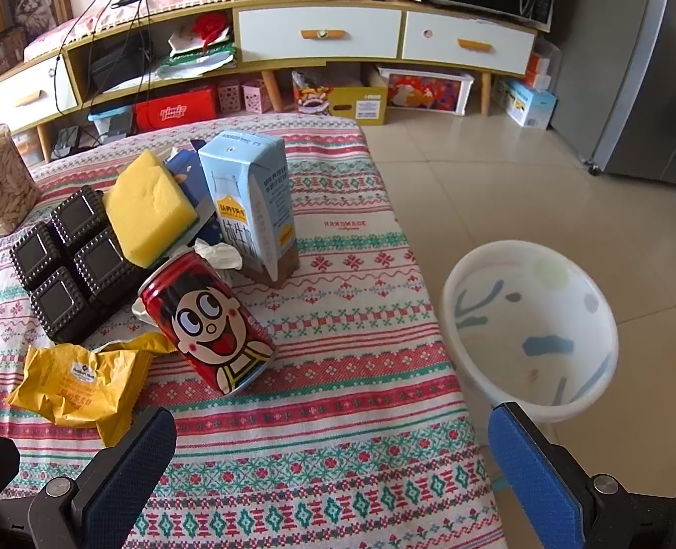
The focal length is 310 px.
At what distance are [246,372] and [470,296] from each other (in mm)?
265

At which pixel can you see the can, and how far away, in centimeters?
(208, 319), 19.8 centimeters

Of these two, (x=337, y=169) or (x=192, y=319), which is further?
(x=337, y=169)

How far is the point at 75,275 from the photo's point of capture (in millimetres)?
253

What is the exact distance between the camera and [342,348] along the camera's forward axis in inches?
11.10

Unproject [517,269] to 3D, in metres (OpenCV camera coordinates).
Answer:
(0.213, -0.008, 0.378)

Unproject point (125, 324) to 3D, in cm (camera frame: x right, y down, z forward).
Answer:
(-18.7, 4.2, 26.6)

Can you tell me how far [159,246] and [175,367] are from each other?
10.0 cm

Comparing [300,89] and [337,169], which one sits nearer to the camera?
[337,169]

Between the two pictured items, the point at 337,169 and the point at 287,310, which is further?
the point at 337,169

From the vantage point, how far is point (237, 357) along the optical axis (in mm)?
206

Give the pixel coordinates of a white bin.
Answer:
[533, 329]

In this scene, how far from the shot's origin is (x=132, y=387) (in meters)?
0.200

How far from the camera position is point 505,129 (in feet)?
4.356

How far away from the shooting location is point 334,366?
27.1 centimetres

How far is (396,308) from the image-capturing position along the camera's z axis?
12.35 inches

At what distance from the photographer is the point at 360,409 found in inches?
9.78

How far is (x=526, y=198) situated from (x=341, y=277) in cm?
94.7

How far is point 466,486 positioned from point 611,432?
62.6 centimetres
